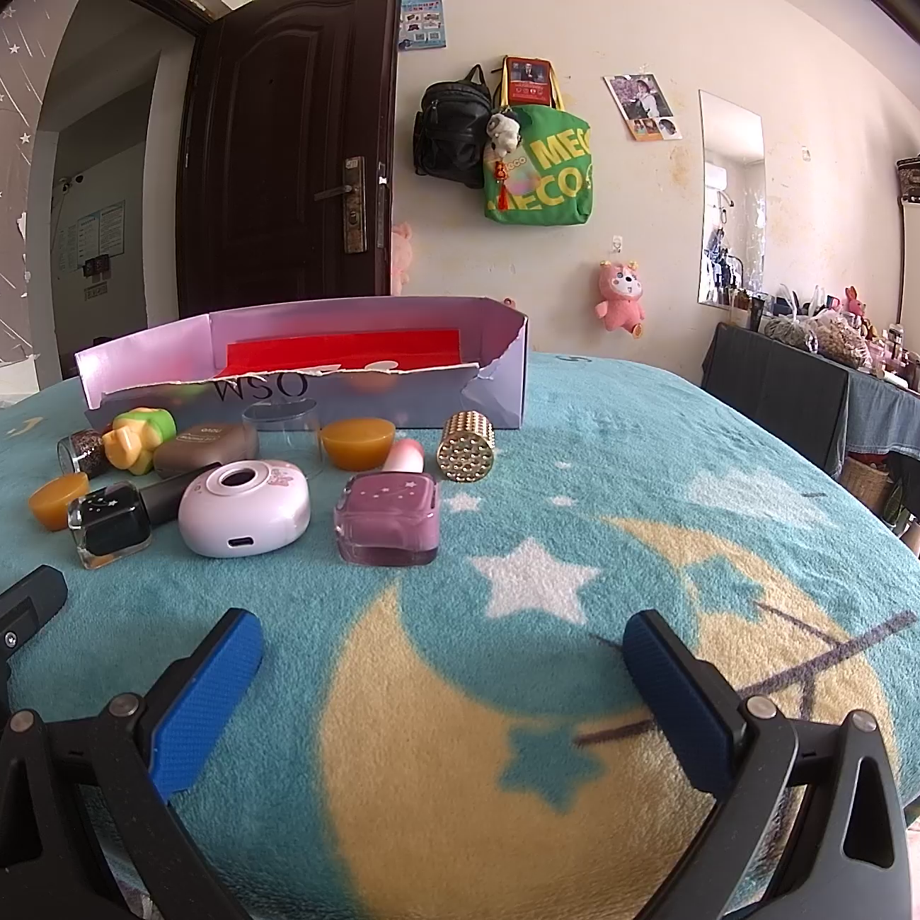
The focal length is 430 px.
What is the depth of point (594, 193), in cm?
106.9
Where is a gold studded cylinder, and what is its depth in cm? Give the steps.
Pixel: (467, 446)
Edges: (438, 446), (495, 446)
Size in pixels = 495 − 438 = 57 px
True size ≈ 2.5 cm
Depth = focal length × true size / size in pixels = 430 × 2.5 / 57 = 18.9 cm
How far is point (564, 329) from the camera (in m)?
1.284
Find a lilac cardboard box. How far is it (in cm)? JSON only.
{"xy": [499, 383], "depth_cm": 23.6}
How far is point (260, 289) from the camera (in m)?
1.065
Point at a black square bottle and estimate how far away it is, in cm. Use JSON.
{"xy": [113, 526], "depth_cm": 13.0}
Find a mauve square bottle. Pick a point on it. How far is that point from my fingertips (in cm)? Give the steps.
Where the fingertips would meet: at (446, 610), depth ≈ 12.9 cm
Mauve square bottle: at (387, 519), depth ≈ 13.6 cm
Ahead = object depth − fingertip depth = 13.6 − 12.9 = 0.7 cm
Right of the fingertips ≈ -1.9 cm
Down from the fingertips ≈ -2.8 cm
Straight-line distance = √(ahead² + right² + down²) = √(0.7² + (-1.9)² + (-2.8)²) = 3.5 cm
